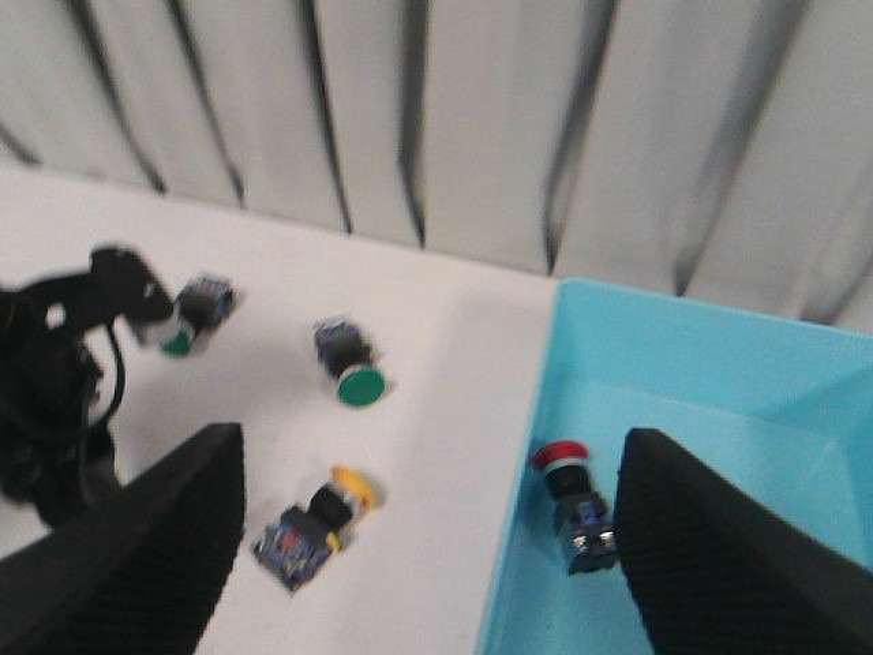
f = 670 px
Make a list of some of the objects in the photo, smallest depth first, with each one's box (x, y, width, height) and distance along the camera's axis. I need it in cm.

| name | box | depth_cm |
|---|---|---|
| black bottle red cap | [531, 439, 58, 32] | 45.0 |
| blue plastic bin | [477, 280, 396, 375] | 50.7 |

